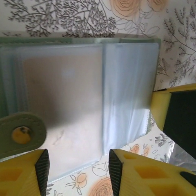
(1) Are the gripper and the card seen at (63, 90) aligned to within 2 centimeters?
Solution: no
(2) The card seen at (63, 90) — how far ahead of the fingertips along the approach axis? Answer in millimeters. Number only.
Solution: 26
